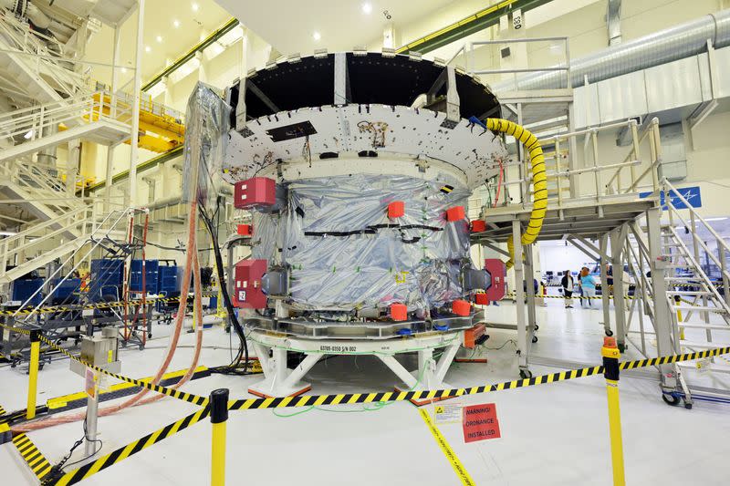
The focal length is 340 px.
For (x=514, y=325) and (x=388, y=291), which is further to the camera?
(x=514, y=325)

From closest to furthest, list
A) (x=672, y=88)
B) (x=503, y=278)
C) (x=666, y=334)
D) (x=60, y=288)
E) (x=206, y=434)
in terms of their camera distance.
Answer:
(x=206, y=434)
(x=666, y=334)
(x=503, y=278)
(x=60, y=288)
(x=672, y=88)

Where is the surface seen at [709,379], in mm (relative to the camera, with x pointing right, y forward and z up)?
(4517, 4438, -1795)

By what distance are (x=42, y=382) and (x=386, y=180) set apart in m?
5.58

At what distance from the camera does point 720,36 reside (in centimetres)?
830

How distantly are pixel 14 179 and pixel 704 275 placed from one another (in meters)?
14.7

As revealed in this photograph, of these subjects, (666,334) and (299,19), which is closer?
(666,334)

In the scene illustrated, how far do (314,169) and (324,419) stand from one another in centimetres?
314

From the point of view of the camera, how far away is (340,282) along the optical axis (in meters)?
4.41

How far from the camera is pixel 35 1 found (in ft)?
35.2

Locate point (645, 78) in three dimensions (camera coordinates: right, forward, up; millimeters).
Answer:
(7805, 9414, 4569)

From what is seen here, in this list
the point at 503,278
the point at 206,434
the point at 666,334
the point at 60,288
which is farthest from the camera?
the point at 60,288

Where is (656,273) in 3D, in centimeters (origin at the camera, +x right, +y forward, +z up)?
(357, 414, -37)

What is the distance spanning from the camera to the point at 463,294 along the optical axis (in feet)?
17.0

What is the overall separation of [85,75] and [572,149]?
15.1 m

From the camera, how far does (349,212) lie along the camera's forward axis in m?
4.53

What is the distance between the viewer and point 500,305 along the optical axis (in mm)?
13719

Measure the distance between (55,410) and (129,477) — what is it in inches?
78.5

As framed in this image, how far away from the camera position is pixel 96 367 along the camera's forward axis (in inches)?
99.1

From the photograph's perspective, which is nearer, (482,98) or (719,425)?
(719,425)

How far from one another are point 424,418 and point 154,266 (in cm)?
1179

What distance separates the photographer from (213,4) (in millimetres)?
15031

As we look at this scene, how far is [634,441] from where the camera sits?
2.93m
